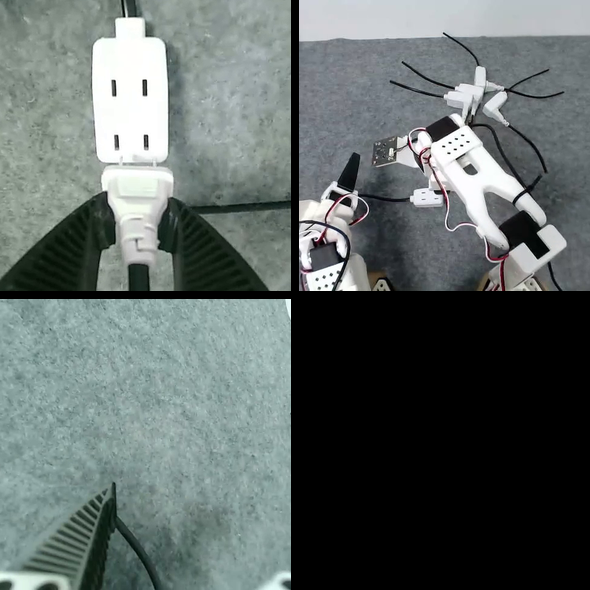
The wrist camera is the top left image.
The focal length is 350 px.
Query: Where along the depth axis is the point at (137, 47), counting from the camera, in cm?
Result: 13.6 cm or so.
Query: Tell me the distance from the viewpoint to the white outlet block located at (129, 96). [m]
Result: Looks like 0.139 m.
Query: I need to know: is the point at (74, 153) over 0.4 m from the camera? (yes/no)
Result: No
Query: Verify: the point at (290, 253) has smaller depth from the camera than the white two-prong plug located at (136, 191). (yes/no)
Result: No
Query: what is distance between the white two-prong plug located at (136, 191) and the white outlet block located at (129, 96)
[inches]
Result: About 1.5 in.
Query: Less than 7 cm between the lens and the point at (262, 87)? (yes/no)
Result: No
